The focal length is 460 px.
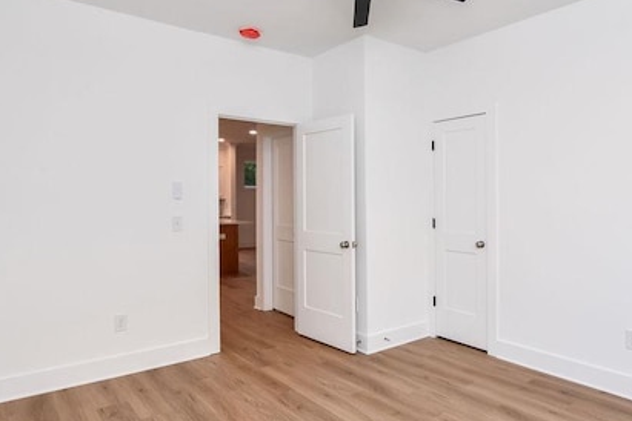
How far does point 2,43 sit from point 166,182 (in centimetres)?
136

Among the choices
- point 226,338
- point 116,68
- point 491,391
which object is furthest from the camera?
point 226,338

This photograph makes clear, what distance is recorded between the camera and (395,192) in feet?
13.4

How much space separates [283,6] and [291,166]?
2.16 meters

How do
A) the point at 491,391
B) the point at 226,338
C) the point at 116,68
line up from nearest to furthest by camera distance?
the point at 491,391 → the point at 116,68 → the point at 226,338

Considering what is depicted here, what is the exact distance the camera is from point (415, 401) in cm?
294

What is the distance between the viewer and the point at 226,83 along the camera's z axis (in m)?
4.06

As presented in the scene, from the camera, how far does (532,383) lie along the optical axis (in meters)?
3.11

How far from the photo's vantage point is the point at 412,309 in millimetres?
4209

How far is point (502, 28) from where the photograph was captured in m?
3.50

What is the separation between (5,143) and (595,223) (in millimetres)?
4004

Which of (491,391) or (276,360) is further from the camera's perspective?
(276,360)

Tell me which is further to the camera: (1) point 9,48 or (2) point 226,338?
(2) point 226,338

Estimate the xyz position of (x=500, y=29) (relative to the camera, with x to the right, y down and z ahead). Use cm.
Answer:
(152, -149, 352)

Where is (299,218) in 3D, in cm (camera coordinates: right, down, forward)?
(-14, 8, 445)

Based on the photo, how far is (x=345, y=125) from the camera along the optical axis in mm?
3864

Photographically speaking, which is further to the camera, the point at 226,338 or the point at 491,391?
the point at 226,338

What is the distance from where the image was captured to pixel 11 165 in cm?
329

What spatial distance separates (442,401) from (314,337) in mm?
1620

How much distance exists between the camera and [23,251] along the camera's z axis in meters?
3.34

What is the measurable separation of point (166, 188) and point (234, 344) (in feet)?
5.00

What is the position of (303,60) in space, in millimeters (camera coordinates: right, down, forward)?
(-104, -1485, 4486)

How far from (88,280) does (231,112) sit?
1703 millimetres
